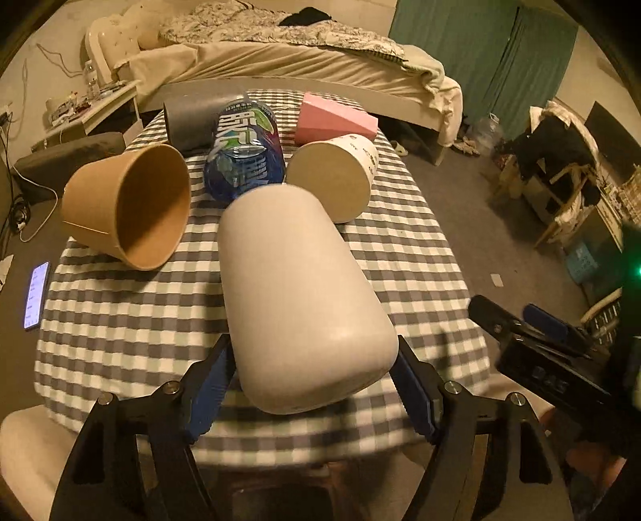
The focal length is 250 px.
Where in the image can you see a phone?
(37, 295)

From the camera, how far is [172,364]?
13.0 centimetres

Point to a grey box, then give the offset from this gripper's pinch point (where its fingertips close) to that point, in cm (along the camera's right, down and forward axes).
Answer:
[192, 120], offset (-13.0, -20.3, 7.7)

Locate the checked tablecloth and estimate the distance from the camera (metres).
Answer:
(119, 321), 0.135 metres

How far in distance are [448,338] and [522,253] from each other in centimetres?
153.4

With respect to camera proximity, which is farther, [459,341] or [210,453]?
[459,341]

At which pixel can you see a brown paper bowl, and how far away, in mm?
(127, 204), 174 mm

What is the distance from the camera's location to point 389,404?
0.138m

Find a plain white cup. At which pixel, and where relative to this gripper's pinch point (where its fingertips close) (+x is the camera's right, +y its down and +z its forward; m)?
[298, 297], offset (-0.004, -0.027, -0.044)

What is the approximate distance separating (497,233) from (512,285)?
0.367 metres

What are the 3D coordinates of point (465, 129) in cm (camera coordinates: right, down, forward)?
(190.9, -180.0, 221.9)

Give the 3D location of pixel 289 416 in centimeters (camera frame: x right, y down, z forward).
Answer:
(-1.3, 8.2, 12.7)

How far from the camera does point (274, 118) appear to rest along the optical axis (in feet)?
0.704

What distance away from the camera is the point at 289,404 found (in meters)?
0.083

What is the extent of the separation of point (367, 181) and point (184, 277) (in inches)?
5.98

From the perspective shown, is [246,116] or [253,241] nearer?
[253,241]

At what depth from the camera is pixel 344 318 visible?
3.27 inches

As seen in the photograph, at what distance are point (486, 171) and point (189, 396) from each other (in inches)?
94.71

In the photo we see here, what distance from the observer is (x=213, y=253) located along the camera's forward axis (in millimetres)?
179

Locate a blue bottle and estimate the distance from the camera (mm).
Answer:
[244, 152], 159 mm

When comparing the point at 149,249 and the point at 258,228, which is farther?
the point at 149,249

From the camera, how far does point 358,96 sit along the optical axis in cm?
100.8

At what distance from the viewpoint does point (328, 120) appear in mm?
243
